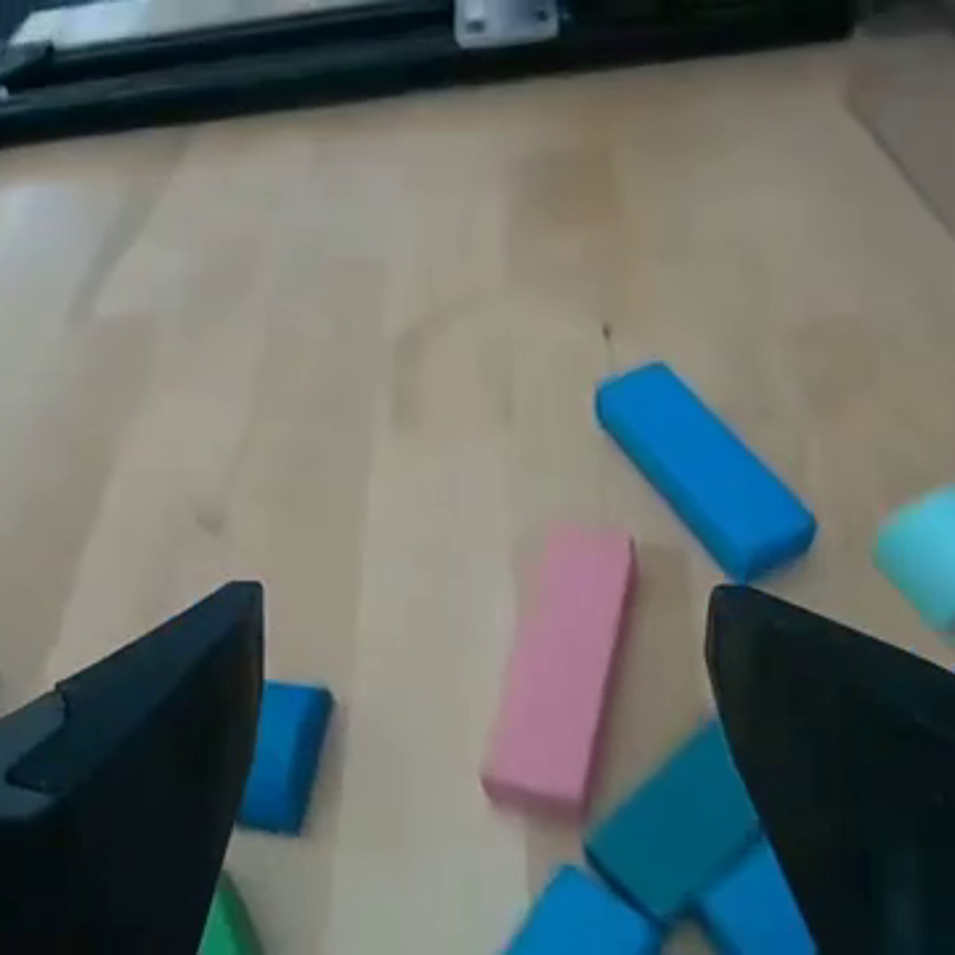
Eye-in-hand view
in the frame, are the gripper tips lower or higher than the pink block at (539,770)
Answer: higher
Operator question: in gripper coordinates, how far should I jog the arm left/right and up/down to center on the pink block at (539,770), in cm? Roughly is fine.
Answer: 2 cm right, then 8 cm down
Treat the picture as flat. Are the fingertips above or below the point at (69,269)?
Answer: below
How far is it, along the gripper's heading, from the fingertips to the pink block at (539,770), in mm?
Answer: around 69 mm
